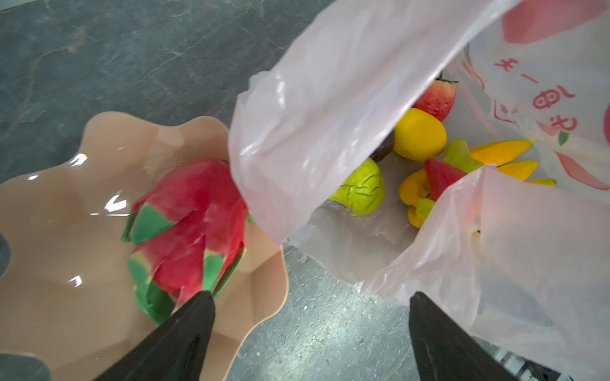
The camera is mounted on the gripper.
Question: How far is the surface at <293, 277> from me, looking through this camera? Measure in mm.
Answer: I'd estimate 274mm.

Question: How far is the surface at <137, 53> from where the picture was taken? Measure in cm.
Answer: 27.9cm from the camera.

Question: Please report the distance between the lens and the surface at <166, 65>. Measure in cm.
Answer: 28.4cm from the camera.

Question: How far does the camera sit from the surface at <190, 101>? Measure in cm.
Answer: About 28.3cm from the camera.

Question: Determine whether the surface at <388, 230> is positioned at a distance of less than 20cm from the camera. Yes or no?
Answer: No

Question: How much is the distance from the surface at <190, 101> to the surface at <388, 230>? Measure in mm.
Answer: It's about 321mm.

